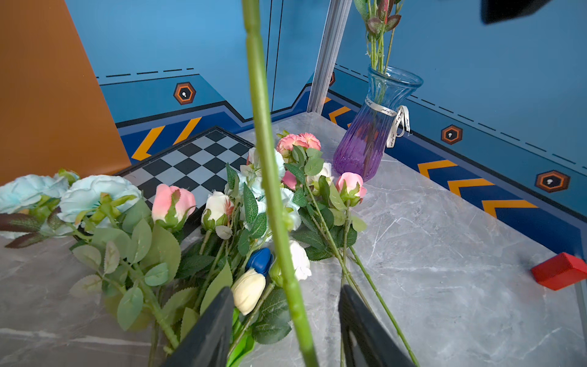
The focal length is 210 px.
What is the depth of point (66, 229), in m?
0.241
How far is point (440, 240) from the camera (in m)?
0.407
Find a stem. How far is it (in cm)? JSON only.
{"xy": [353, 251], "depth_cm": 34.0}
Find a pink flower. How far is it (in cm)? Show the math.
Location: (312, 142)
Edges: (303, 133), (319, 150)
Apparent size = √((319 - 303)² + (150 - 133)²) = 23 px
Physical size ≈ 5.2 cm
Distance from the camera = focal length · physical size / apparent size = 210 · 5.2 / 23 = 47.5 cm
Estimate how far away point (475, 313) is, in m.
0.316
